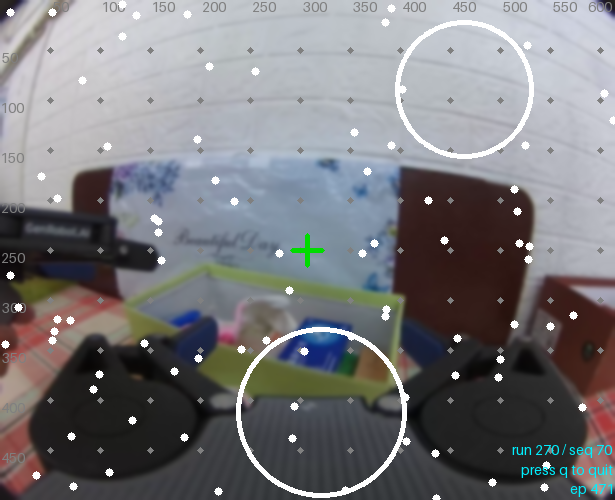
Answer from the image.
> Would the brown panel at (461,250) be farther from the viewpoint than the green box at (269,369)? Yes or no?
Yes
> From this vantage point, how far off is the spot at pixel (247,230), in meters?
0.392
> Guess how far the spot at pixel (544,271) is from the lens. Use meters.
0.345
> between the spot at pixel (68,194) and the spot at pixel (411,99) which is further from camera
spot at pixel (68,194)
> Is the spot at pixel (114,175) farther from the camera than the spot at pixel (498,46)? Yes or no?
Yes
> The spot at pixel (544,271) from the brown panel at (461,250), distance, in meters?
0.182
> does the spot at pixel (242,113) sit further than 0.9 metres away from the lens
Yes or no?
No
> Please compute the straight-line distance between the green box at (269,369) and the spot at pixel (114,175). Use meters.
0.457
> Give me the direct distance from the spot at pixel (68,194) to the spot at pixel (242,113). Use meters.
0.481
